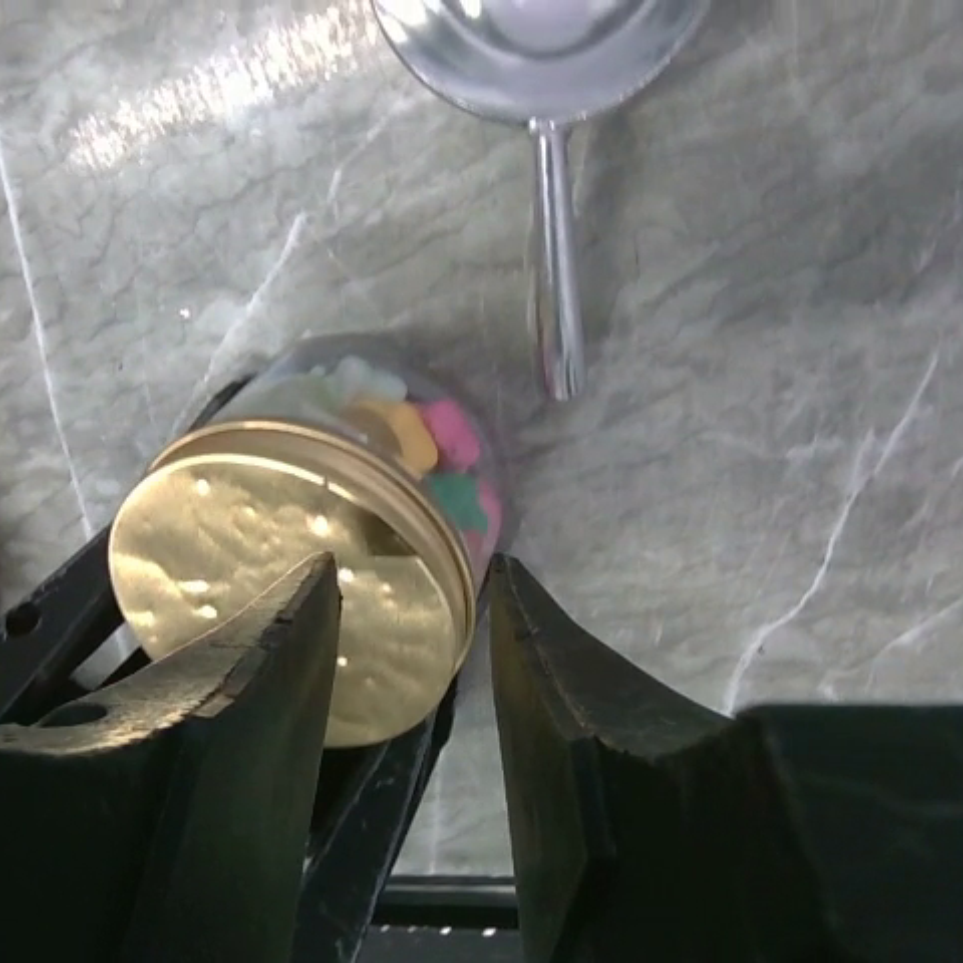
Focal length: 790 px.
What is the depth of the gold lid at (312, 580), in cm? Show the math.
Physical size: about 7.7 cm
Edge pixels: (133, 489), (462, 656)
Size in pixels = sqrt((462 - 133)^2 + (656 - 489)^2) = 369 px
Distance = focal length * physical size / size in pixels = 790 * 7.7 / 369 = 16.5 cm
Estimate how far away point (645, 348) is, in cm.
19.1
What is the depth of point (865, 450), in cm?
19.2
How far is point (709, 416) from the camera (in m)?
0.197
